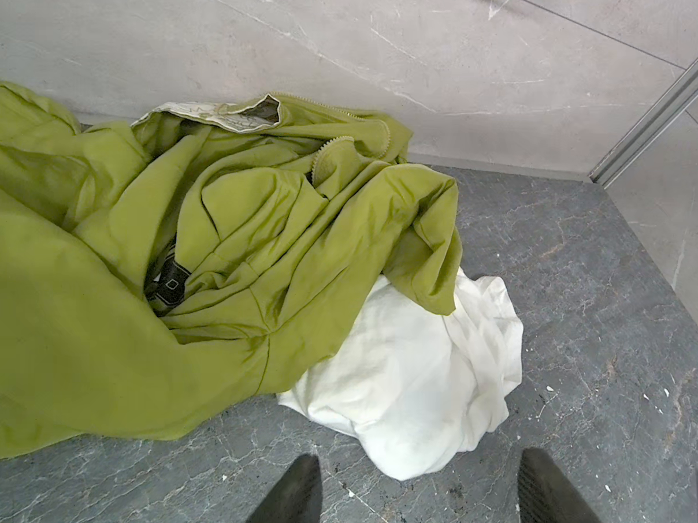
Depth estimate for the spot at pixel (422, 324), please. 13.5 in
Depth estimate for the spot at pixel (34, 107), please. 13.9 in
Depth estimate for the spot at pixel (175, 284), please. 11.7 in
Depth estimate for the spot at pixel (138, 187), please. 12.0 in
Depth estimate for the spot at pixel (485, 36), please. 19.4 in
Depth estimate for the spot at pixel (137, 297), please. 10.9 in
